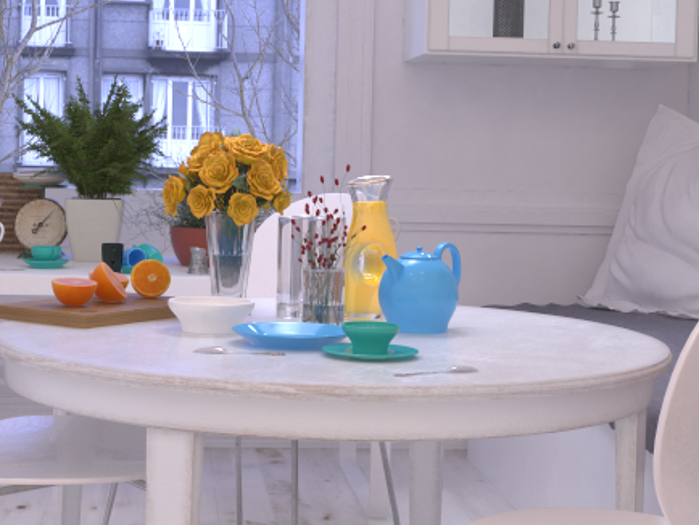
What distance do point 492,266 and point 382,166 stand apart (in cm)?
48

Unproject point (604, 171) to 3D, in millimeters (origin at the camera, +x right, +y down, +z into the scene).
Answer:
(829, -298, 4684)

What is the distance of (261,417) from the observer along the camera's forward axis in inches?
75.7

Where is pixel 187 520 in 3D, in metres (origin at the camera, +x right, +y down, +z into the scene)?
(-0.22, 0.35, 1.97)

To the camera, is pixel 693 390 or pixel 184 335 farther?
pixel 184 335

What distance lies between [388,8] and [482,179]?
0.63 m

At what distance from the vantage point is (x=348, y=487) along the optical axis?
160 inches

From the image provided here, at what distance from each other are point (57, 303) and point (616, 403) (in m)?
1.02

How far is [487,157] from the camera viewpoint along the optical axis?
463 cm

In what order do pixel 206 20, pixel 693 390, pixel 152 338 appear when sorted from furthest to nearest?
pixel 206 20, pixel 152 338, pixel 693 390

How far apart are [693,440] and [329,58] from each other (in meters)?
3.20

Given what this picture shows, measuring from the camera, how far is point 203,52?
7792 mm

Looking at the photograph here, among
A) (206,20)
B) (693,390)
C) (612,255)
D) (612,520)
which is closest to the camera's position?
(693,390)

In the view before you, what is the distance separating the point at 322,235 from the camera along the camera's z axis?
2618 mm

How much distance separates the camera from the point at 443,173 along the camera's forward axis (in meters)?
4.62

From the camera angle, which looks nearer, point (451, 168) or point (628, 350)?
point (628, 350)

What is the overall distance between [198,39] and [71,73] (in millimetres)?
721

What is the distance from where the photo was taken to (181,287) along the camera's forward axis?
11.6 ft

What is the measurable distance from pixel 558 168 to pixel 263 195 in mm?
2248

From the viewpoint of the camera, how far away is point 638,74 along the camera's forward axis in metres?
4.67

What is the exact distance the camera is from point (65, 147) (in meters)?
3.85

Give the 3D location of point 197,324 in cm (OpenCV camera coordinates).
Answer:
(-25, 10, 237)

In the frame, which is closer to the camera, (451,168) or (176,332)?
(176,332)
